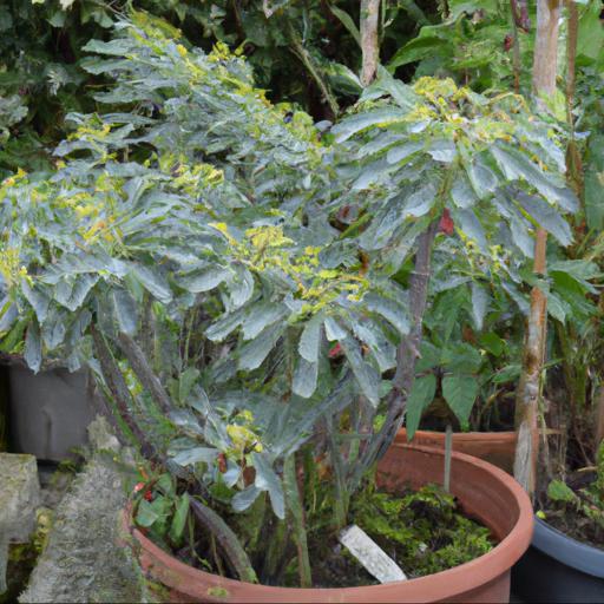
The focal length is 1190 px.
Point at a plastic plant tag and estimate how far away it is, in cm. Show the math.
Position in the image: (371, 555)
Edges: (343, 530), (405, 579)
Span in pixels = √((405 - 343)² + (579 - 530)²) = 79 px
Physical span ≈ 8.6 cm
Distance = focal length · physical span / span in pixels = 1190 · 8.6 / 79 = 129.5 cm
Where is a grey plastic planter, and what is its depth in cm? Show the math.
Position in the image: (48, 411)
Edges: (48, 369), (50, 460)
Span in pixels = √((50 - 48)² + (460 - 369)²) = 91 px
Physical span ≈ 16.0 cm
Distance = focal length · physical span / span in pixels = 1190 · 16.0 / 91 = 209.2 cm
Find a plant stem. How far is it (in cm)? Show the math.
Position in the image: (404, 352)
Edges: (356, 484), (437, 220)
Span in pixels = √((437 - 356)² + (484 - 220)²) = 276 px
Physical span ≈ 29.2 cm
Distance = focal length · physical span / span in pixels = 1190 · 29.2 / 276 = 125.9 cm
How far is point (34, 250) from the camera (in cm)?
112.3
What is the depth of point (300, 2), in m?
2.107
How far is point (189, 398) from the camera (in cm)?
121.6
